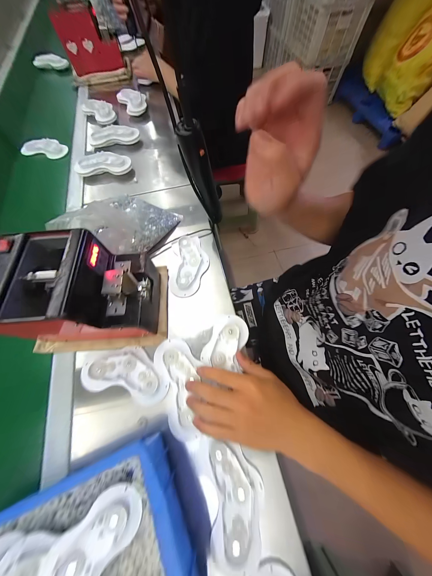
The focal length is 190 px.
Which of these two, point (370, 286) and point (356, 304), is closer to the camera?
point (370, 286)

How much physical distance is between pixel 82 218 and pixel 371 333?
473mm

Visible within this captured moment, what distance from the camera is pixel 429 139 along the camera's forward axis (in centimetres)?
22.0

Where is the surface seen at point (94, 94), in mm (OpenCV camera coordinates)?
(-502, -798, 765)

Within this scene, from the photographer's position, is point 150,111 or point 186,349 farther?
point 150,111

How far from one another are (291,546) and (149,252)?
20.03 inches

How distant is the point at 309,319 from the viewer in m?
0.366

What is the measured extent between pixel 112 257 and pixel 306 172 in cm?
29.9

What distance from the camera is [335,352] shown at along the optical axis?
296 mm

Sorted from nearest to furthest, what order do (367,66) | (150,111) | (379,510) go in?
(379,510), (150,111), (367,66)

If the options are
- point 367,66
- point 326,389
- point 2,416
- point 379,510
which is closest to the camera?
point 379,510

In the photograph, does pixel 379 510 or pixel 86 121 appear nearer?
pixel 379 510

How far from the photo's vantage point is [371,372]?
0.818 feet

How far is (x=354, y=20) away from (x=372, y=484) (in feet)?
9.124

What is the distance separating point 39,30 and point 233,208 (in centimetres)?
115.4

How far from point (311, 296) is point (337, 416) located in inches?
8.36

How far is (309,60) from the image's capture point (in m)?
1.789

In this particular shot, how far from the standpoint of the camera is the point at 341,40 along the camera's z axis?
155.6 centimetres

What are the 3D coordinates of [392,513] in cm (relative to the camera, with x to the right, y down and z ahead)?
(19.6, 25.2, 20.7)

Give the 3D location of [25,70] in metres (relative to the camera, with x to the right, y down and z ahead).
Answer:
(-0.835, -0.954, 0.813)

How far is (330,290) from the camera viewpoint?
29.8 cm

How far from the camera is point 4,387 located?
0.424 meters

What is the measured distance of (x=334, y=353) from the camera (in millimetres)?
298
